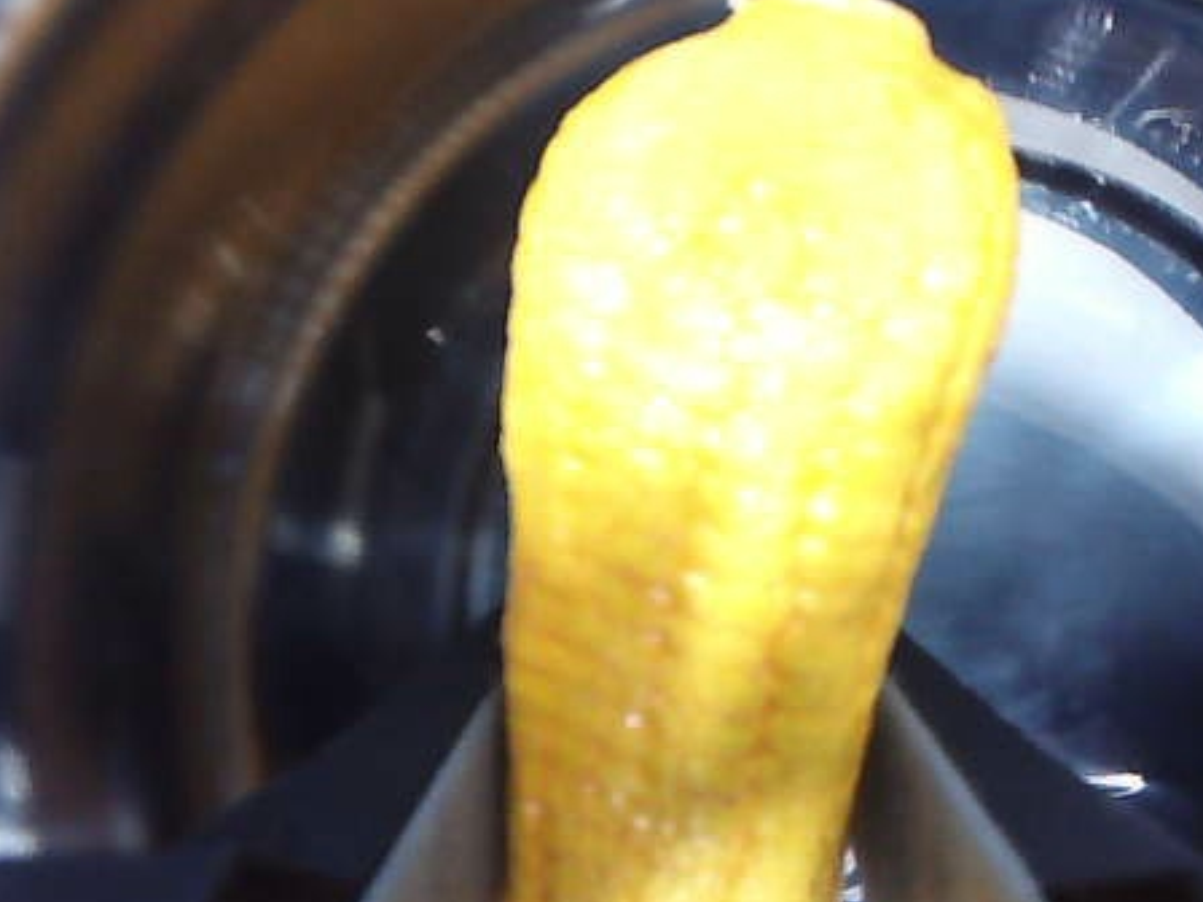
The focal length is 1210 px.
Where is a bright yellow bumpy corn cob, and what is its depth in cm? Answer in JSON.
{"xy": [745, 516], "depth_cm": 8.8}
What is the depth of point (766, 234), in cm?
8.6
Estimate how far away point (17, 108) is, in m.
0.115
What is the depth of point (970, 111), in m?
0.093
